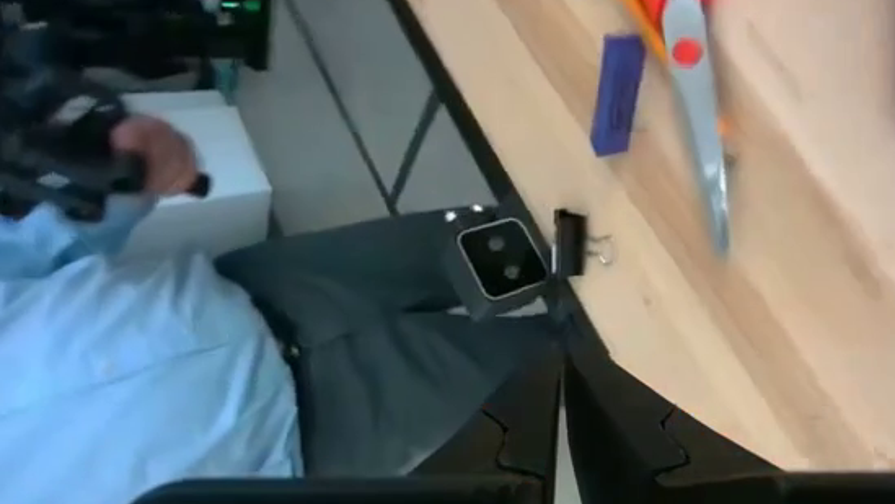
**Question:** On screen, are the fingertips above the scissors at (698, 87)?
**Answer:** no

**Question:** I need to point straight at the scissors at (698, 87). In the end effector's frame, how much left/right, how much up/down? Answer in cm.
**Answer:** 6.0 centimeters right, 5.4 centimeters up

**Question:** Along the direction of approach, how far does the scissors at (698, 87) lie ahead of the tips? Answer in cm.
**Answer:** 12.6 centimeters

